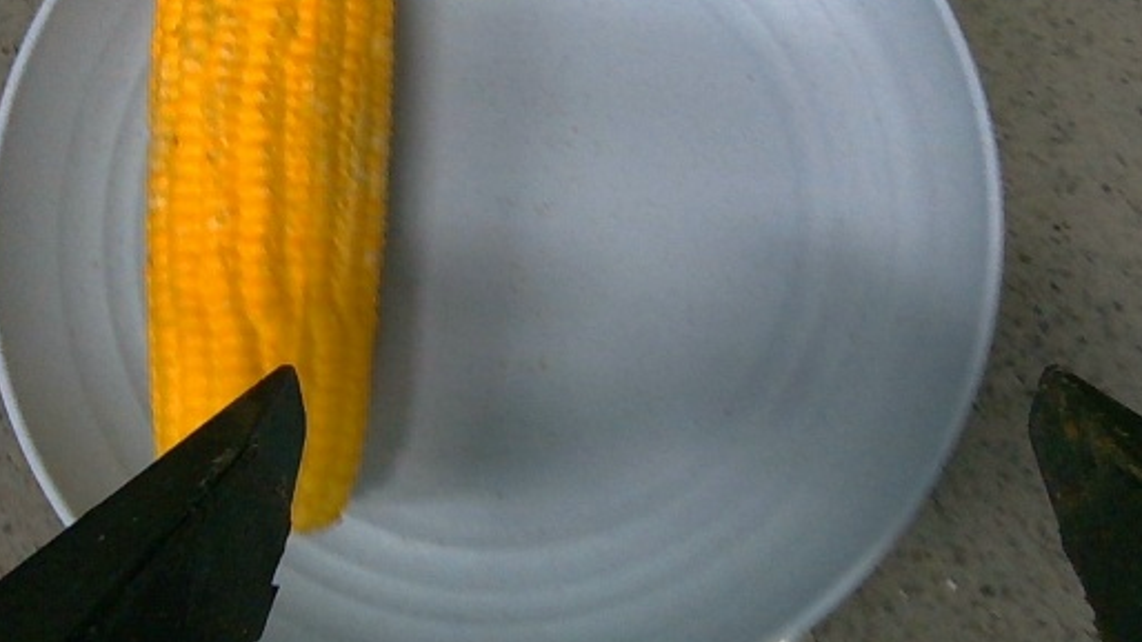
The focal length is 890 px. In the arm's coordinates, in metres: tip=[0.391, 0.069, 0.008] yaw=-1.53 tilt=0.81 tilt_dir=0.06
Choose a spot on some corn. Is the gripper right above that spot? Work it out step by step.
Corn: at (274, 25)
Going straight down, the gripper lands at: (618, 418)
Error right in the image ≈ -0.071 m
Error up in the image ≈ 0.074 m
Image right, in the arm's axes = (cos(yaw), sin(yaw)) = (cos(-1.53), sin(-1.53)) = (0.041, -0.999)
Image up, in the arm's axes = (-sin(yaw), cos(yaw)) = (0.999, 0.041)
Move = error right × image right + error up × image up = -0.071 × (0.041, -0.999) + 0.074 × (0.999, 0.041) = (0.071, 0.074) m
Goal = tip + move = (0.391, 0.069) + (0.071, 0.074) = (0.462, 0.143) m
Distance to move = √(0.071² + 0.074²) = 0.103 m
Lined up (within 0.02 m)? 0.103 ≥ 0.02, so no
